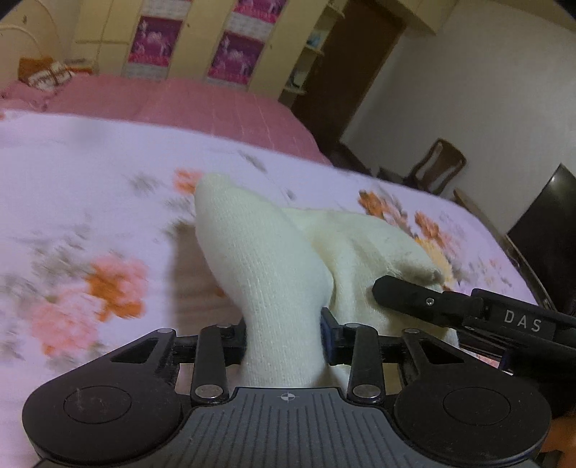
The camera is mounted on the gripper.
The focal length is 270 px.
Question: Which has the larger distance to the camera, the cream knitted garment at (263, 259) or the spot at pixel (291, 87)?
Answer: the spot at pixel (291, 87)

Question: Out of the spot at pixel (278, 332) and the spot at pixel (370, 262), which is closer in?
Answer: the spot at pixel (278, 332)

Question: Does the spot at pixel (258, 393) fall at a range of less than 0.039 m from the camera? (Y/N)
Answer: N

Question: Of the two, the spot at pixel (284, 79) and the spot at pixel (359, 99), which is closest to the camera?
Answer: the spot at pixel (284, 79)

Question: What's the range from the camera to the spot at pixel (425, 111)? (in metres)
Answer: 2.35 m

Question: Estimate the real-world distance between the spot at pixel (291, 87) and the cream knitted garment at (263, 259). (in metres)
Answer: 2.93 m

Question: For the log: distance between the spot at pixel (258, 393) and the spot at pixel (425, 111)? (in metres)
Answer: 3.12 m

